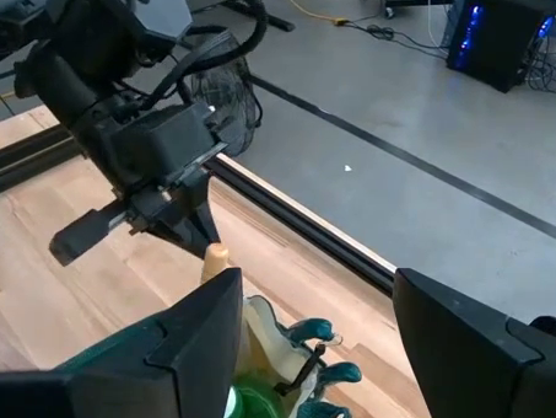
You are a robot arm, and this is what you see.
How much extra depth does the spot at (330,141) have over the spot at (112,276)? Give it in metres. Round it.
1.6 metres
I want to know how far the spot at (516,291) is from the camera. Give it in metres. Round it.
1.5 metres
What is the distance between the camera and the spot at (398,22)? Give it in metres. Round it.
3.2 metres
From the camera's point of view, is the spot at (292,123) or the spot at (324,337) farther away?
the spot at (292,123)
Guess how far the spot at (28,256) is from the lens. Give it in metres. Round it.
0.5 metres
